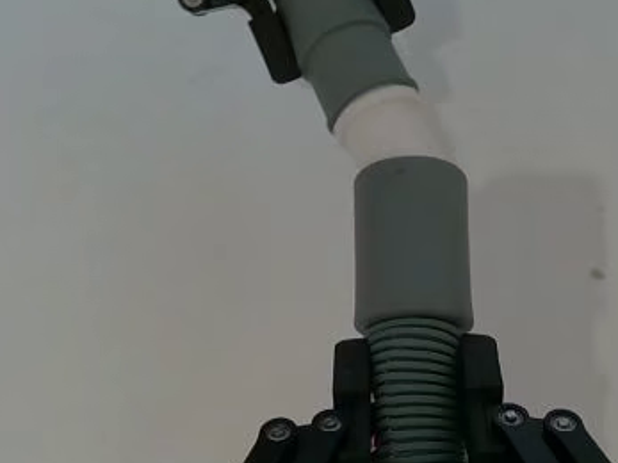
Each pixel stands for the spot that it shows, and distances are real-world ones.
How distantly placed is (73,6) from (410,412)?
225mm

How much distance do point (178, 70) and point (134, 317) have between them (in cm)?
9.9

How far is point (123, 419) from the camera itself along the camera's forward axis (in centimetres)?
23.1

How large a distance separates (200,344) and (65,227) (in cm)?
6.7

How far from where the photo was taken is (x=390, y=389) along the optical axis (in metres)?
0.153

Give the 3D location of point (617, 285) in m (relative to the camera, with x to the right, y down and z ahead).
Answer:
(0.111, 0.019, 0.241)

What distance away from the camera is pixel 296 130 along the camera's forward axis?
0.889 feet

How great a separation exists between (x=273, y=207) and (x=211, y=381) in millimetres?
67

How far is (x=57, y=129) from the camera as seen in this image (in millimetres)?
275

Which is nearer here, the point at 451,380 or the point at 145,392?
the point at 451,380

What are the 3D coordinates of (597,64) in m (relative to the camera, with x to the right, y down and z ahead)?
(0.119, -0.069, 0.283)

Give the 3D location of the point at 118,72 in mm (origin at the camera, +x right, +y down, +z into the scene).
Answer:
(-72, -61, 284)

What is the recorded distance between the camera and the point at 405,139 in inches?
6.60

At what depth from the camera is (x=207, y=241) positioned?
255 mm

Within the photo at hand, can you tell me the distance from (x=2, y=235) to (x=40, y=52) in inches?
3.01

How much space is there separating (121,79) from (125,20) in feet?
0.089

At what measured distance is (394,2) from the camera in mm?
172

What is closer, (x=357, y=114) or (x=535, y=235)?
(x=357, y=114)

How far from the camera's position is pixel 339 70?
160 mm

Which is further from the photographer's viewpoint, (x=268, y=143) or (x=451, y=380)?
(x=268, y=143)

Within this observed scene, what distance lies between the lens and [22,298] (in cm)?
25.1
